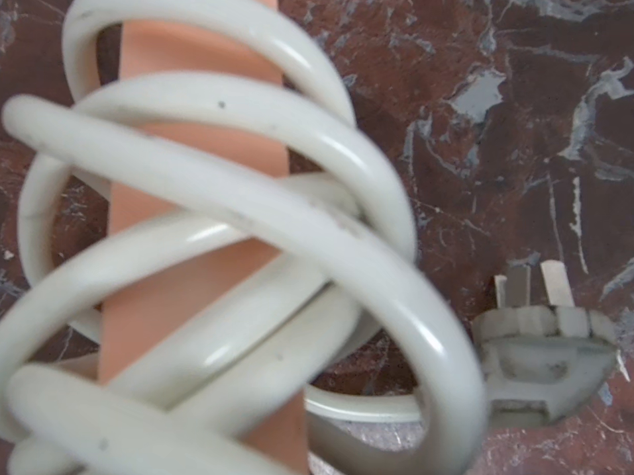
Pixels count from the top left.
Judging by eye, the point at (26, 284) is 12 cm from the camera.
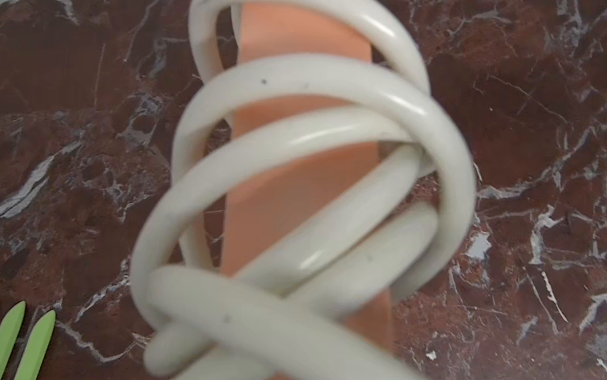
Judging by eye, the point at (501, 355) is 27 cm from the camera.
